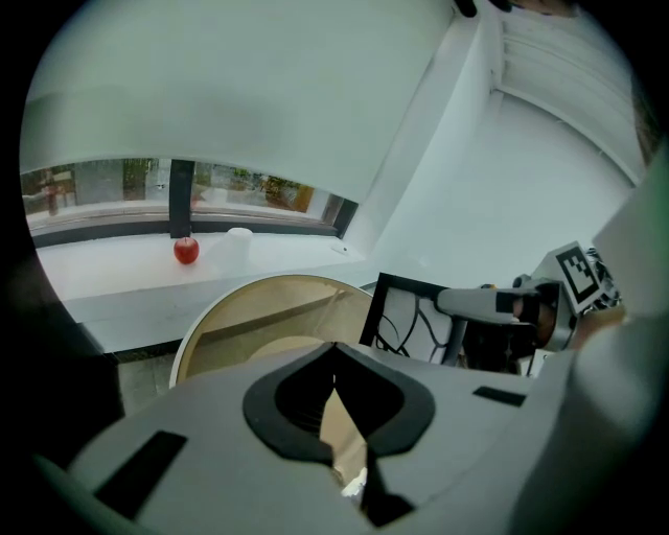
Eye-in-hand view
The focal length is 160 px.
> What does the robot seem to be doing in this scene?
It seems to be reaching toward the windowsill, perhaps to pick up the fruit there.
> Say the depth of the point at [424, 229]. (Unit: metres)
1.48 m
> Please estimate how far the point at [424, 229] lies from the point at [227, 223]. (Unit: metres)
1.66 m
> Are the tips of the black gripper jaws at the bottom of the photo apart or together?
Together, so it looks closed
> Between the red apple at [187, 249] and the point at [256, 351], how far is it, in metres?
0.39 m
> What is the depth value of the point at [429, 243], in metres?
1.60 m
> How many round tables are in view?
There is one round table.
